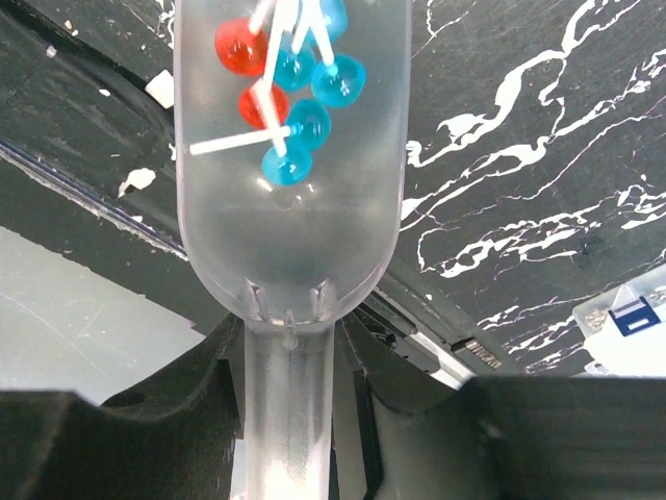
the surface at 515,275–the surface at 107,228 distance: 29.4 cm
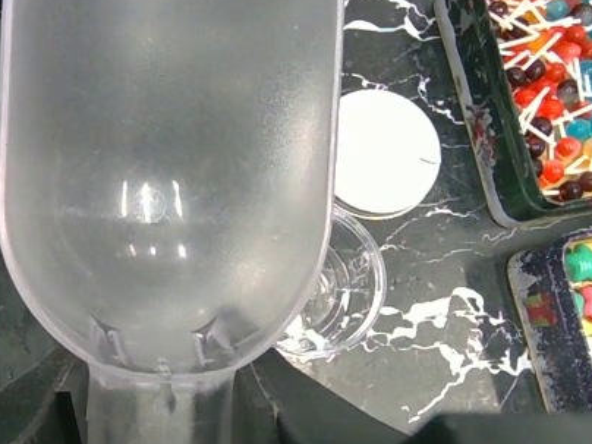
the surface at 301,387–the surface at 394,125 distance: 34.6 cm
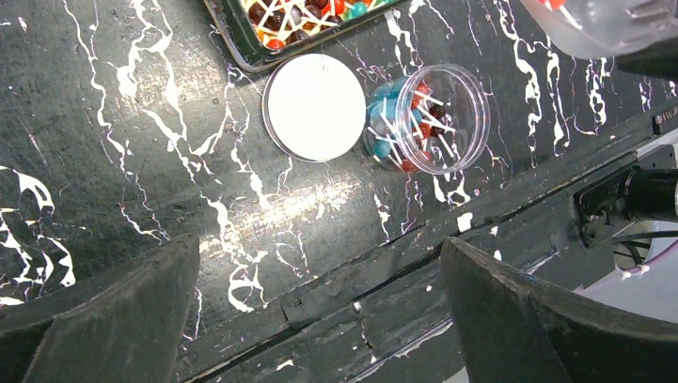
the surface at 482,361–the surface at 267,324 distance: 23.8 cm
